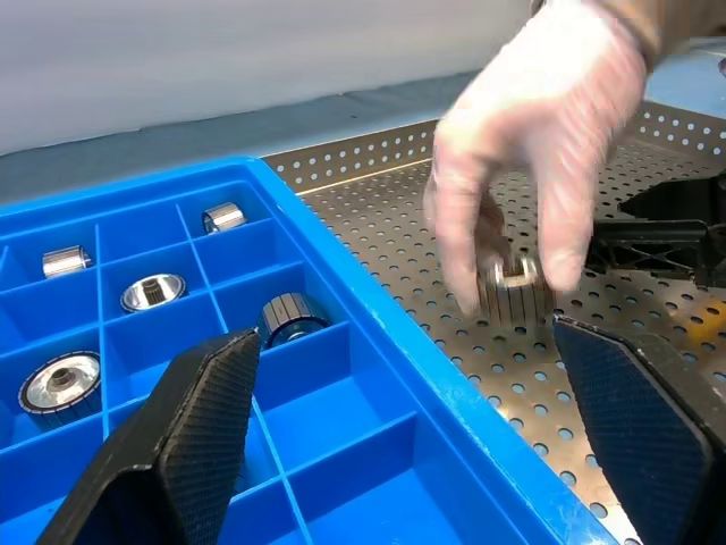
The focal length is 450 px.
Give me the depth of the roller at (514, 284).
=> 221 mm
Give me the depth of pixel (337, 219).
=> 356 mm
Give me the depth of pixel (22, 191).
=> 418 mm
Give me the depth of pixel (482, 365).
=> 228 mm
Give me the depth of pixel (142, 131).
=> 528 mm
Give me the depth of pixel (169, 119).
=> 538 mm
